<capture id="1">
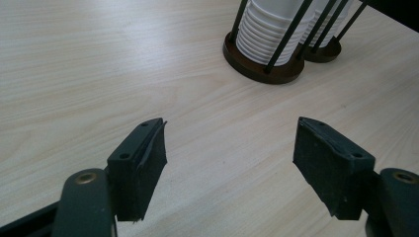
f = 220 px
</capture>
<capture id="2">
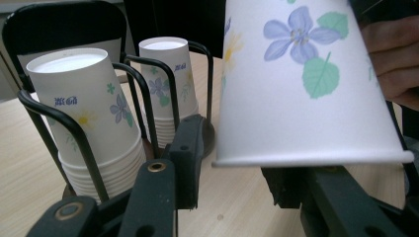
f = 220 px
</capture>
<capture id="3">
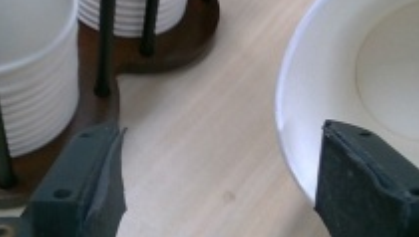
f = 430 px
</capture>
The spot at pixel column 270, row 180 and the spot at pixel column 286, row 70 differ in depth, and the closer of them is the spot at pixel column 286, row 70.
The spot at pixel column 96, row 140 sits 9.2 centimetres from the camera.
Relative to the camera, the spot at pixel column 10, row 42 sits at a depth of 13.9 centimetres.
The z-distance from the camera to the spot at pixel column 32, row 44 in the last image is 14.6 centimetres.
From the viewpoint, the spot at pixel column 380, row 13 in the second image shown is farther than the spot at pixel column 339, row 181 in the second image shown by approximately 9.0 centimetres.
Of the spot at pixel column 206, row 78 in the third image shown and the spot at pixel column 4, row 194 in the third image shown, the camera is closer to the spot at pixel column 4, row 194 in the third image shown.
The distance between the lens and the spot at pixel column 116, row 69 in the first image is 22.3 centimetres.
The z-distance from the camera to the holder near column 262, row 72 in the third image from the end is 24.5 centimetres.
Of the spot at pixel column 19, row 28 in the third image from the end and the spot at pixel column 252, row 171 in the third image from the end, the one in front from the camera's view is the spot at pixel column 252, row 171 in the third image from the end.
